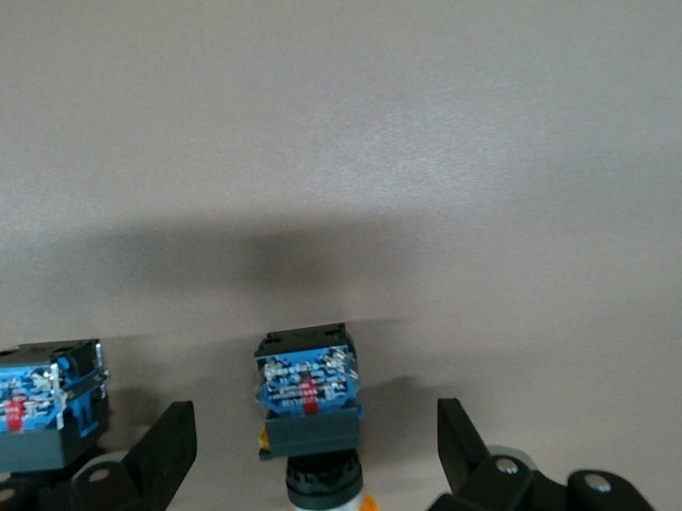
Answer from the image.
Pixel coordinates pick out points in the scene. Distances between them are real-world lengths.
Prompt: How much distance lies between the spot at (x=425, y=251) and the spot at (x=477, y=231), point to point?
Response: 2.2 cm.

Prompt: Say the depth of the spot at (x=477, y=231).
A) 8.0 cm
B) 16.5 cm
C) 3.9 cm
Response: B

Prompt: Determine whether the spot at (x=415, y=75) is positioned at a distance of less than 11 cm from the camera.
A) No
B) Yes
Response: A

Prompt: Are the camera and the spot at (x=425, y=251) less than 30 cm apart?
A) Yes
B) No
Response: A

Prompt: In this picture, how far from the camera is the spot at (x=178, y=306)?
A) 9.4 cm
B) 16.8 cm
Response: B

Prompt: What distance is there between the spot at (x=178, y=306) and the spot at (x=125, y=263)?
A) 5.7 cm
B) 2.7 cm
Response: B

